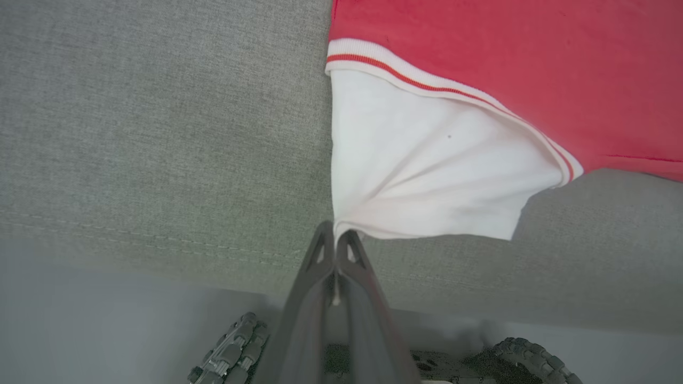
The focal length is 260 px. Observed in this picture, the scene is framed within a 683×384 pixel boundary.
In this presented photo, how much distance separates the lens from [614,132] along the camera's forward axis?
0.170 m

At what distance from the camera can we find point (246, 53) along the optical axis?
141 mm

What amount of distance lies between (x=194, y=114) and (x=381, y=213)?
0.115 metres

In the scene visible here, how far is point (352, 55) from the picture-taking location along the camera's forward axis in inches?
5.55

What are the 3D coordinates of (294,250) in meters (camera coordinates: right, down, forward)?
(-0.029, 0.029, 0.161)

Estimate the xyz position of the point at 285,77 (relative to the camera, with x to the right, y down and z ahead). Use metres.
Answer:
(-0.031, -0.072, 0.145)

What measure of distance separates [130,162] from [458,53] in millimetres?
197

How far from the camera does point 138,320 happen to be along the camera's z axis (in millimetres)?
160

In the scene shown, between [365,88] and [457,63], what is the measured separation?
0.199 ft

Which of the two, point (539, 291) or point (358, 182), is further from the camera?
point (539, 291)

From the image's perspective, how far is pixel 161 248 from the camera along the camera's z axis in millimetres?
150

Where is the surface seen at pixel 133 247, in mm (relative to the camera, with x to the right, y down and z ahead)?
(-122, 25, 148)

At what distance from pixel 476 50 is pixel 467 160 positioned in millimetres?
69

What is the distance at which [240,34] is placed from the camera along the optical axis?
0.140 metres

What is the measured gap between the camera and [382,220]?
14.2cm

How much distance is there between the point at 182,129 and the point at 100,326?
5.34 inches

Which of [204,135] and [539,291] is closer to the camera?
[204,135]

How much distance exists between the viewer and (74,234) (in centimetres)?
14.2

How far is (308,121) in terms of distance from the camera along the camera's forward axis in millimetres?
149

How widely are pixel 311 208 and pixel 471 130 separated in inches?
4.10

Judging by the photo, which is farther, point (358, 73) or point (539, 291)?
point (539, 291)
